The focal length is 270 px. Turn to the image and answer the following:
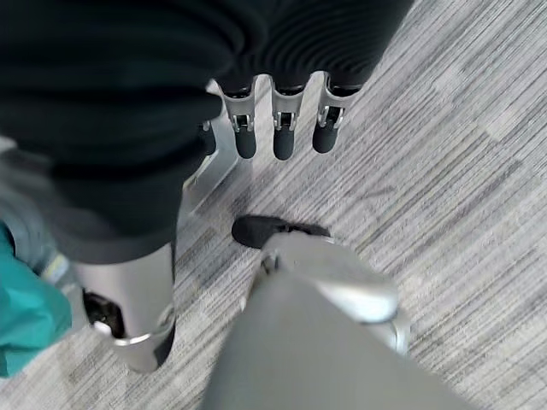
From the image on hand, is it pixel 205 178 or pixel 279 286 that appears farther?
pixel 205 178

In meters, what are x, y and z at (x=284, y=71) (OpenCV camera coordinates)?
(0.008, -0.048, 0.088)

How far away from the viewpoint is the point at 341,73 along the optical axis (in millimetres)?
96

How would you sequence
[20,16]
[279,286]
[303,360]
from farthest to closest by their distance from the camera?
[279,286] > [303,360] > [20,16]

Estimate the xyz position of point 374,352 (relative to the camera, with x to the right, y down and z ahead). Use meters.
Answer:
(0.050, 0.059, 0.119)

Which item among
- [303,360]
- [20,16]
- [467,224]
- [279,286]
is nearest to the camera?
[20,16]

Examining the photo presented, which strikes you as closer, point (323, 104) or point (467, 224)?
point (323, 104)

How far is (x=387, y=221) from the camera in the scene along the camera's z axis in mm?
494

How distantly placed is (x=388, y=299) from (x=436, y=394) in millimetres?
75

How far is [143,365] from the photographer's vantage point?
0.085 m

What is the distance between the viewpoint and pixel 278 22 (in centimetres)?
6.5

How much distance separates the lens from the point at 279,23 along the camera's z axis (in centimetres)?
6.6

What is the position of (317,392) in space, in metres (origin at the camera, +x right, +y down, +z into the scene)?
(0.021, 0.064, 0.099)

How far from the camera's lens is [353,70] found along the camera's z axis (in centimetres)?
9.3

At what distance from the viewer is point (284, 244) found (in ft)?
0.734

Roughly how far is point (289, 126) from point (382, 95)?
1.320ft

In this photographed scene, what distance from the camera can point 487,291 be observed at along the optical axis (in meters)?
0.480

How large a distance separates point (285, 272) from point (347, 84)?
114mm

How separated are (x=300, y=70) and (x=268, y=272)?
4.90 inches

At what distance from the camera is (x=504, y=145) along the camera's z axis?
45.9cm

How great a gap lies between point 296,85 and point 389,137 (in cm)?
43.7

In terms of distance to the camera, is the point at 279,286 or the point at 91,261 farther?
the point at 279,286

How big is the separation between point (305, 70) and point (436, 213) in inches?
19.63
